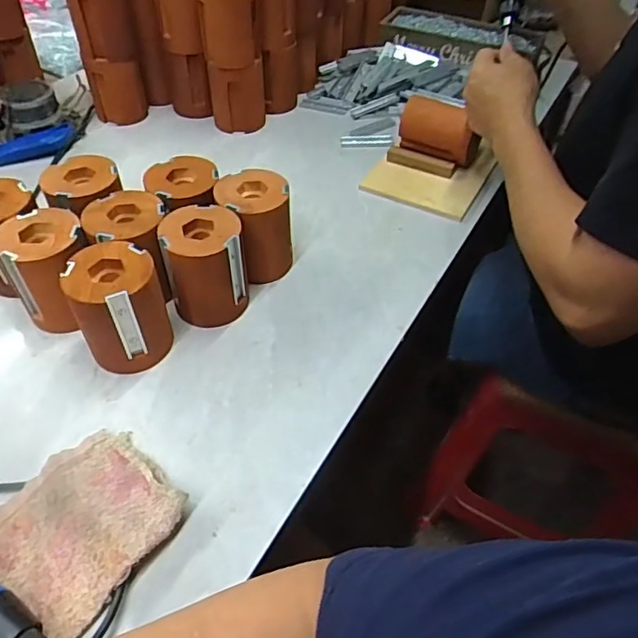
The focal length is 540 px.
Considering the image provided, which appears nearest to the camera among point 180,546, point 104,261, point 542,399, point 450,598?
point 450,598

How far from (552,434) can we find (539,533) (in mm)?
188

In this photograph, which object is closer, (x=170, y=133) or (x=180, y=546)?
(x=180, y=546)

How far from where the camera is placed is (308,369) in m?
0.525

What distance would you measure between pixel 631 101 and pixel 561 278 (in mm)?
151

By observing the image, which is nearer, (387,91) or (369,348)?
(369,348)

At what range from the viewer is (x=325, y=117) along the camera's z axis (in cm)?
85.3

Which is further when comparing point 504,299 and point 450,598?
point 504,299

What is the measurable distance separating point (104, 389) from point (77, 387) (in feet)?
0.086

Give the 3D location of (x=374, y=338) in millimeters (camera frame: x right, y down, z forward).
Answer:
(56, 20, 552)

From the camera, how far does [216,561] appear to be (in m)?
0.408

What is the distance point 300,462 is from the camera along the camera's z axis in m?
0.465

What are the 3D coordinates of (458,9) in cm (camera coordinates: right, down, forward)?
(28.3, -63.0, 110.0)

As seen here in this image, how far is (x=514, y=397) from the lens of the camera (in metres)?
0.811

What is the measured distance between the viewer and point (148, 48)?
2.659 feet

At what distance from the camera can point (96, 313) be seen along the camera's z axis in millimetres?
460

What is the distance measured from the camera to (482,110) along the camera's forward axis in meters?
0.600

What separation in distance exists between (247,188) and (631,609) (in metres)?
0.498

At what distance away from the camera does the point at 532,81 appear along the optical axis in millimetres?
582

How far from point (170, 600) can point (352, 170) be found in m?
0.562

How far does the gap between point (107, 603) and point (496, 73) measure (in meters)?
0.624

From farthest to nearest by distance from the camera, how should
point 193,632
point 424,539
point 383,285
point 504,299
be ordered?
1. point 424,539
2. point 504,299
3. point 383,285
4. point 193,632

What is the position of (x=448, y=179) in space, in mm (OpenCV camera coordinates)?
(172, -185, 719)
